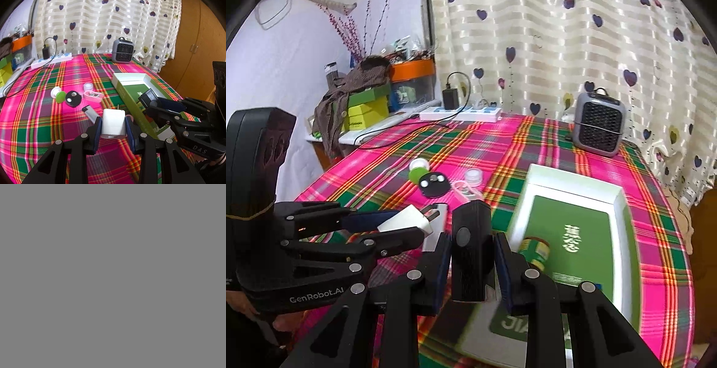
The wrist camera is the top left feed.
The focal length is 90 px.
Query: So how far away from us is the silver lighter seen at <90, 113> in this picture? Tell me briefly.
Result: The depth is 18.3 cm.
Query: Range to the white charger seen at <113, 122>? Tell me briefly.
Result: It's roughly 11.0 cm from the lens.
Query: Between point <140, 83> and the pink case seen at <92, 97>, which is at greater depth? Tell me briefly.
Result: Point <140, 83> is the more distant one.
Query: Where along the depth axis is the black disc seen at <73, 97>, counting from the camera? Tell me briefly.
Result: Approximately 19.7 cm.
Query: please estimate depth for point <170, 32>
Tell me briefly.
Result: Roughly 60.1 cm.
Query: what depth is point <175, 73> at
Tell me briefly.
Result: Roughly 82.8 cm from the viewpoint.
